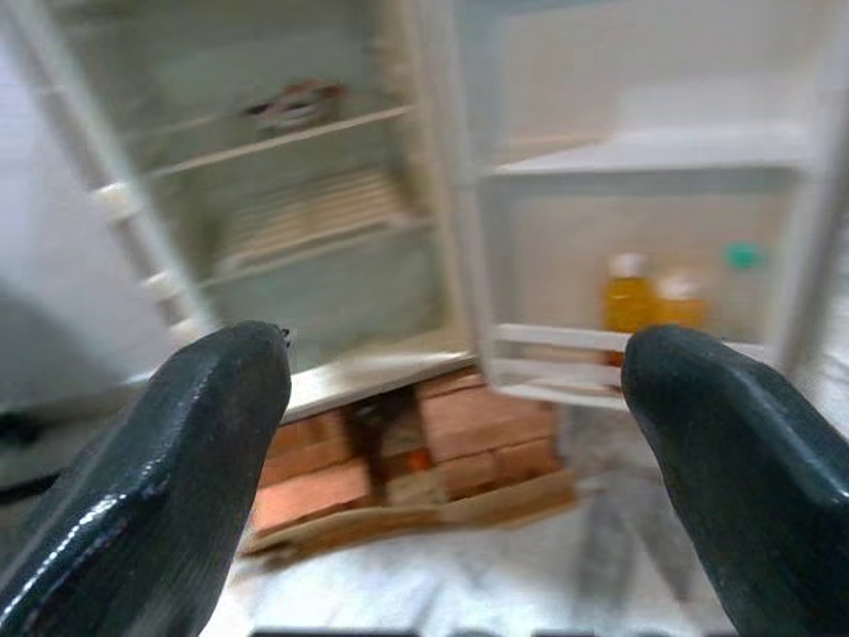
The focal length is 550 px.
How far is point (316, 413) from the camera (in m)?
0.915
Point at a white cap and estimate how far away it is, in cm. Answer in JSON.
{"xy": [629, 264], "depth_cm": 63.1}
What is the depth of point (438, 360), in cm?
92.6
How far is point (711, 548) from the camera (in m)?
0.078
